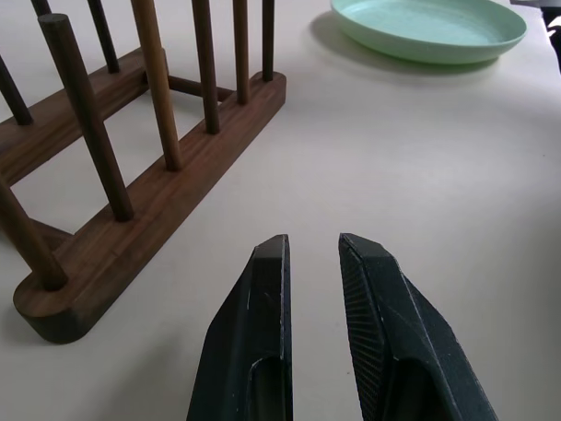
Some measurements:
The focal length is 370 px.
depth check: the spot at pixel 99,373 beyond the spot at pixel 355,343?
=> yes
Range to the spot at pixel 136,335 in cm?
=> 14.8
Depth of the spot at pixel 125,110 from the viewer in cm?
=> 26.5
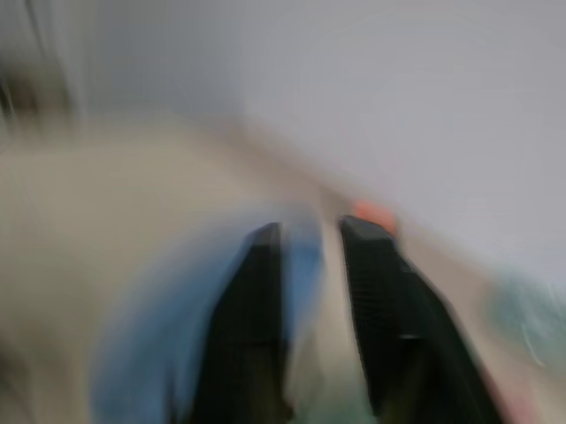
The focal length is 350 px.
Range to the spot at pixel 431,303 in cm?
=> 6.5
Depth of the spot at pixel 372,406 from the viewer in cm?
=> 6.7
